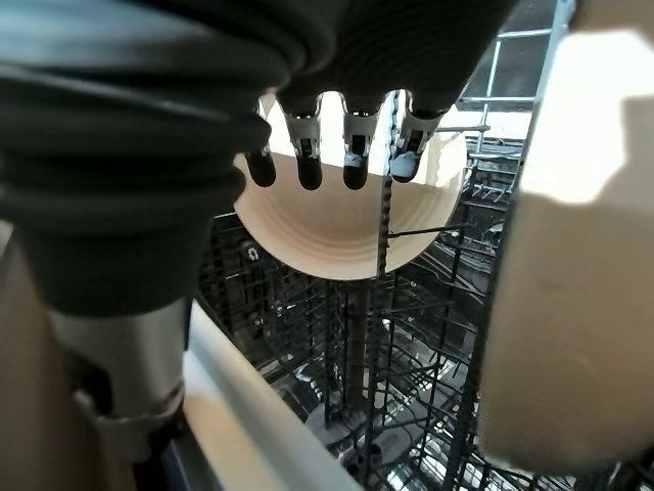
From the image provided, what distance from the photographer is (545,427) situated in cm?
11.4

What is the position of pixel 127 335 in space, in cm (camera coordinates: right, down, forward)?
(-3.6, 1.5, 6.4)

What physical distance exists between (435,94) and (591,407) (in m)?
0.109

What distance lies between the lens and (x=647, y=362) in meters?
0.091

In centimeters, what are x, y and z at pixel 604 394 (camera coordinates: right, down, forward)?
(9.1, 4.1, 9.9)

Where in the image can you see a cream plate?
(337, 230)

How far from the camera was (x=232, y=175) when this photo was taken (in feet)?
0.208

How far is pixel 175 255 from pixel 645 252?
0.115 meters

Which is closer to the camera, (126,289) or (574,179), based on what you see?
(126,289)

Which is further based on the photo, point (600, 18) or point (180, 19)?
point (600, 18)

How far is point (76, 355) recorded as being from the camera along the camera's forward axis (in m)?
0.066

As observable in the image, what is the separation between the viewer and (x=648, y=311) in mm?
87

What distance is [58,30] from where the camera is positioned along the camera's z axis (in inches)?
1.69

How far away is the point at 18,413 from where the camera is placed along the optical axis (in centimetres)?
9.1

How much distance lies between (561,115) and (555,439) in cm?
10.7

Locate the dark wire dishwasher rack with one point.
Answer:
(408, 389)

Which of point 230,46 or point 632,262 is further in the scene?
point 632,262

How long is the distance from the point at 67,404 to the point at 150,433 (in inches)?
1.43

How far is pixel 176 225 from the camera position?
58 mm
